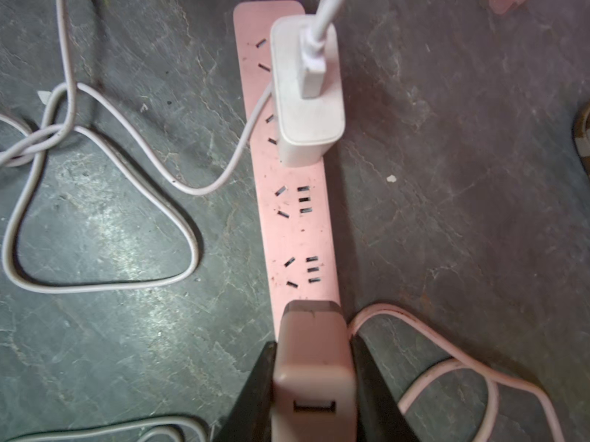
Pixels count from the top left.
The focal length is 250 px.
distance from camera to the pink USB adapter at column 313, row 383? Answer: approx. 74 millimetres
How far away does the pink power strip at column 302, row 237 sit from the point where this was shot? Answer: approx. 157 millimetres
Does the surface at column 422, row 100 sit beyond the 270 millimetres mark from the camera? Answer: nope
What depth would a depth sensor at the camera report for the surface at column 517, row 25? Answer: approx. 189 millimetres
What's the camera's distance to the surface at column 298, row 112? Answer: approx. 95 millimetres
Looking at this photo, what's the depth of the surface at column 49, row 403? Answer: approx. 178 millimetres
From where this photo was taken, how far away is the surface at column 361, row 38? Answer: approx. 181 millimetres
